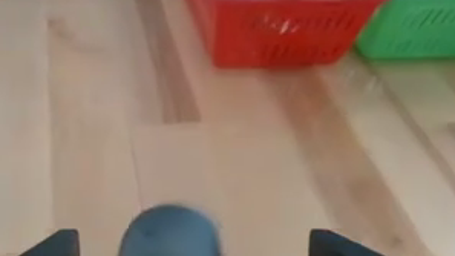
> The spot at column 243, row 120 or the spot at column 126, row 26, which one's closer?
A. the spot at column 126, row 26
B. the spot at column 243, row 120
B
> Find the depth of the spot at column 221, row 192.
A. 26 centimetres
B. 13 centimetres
A
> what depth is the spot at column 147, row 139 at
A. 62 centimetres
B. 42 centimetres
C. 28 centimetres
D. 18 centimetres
C
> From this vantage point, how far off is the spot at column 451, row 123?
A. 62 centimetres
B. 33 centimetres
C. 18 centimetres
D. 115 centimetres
B
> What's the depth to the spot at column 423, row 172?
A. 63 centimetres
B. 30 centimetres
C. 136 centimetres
B
